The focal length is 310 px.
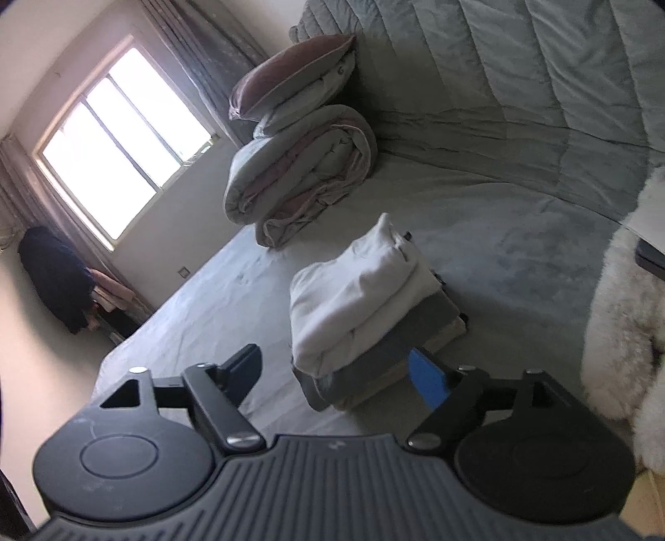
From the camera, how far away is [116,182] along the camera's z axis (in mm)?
1989

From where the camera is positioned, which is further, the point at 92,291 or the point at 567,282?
the point at 92,291

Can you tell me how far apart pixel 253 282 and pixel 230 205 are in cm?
23.4

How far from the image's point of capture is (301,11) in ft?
3.085

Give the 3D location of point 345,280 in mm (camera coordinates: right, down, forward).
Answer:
(9, 4, 308)

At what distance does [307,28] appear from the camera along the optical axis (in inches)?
34.62

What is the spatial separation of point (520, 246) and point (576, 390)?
0.197 metres

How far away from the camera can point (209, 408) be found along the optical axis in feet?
0.221

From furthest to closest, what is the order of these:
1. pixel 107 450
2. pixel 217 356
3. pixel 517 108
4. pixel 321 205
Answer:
1. pixel 321 205
2. pixel 217 356
3. pixel 517 108
4. pixel 107 450

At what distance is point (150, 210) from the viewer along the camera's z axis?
6.839 feet

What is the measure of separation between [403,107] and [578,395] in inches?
28.31

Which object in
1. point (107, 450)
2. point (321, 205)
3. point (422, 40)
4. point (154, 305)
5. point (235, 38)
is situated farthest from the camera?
point (154, 305)

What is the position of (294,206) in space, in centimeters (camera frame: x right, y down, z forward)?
(-12.1, -20.3, 87.4)

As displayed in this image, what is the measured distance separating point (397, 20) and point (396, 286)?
61.3 cm

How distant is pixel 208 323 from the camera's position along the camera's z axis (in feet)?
2.679

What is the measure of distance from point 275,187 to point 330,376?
2.162 ft

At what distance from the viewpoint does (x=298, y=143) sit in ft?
2.636

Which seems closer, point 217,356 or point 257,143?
point 217,356

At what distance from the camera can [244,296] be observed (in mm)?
788

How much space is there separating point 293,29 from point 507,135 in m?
1.111

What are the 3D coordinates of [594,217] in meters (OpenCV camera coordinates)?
(0.312, -0.072, 0.273)

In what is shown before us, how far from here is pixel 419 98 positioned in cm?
60.1

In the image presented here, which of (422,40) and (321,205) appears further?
(321,205)
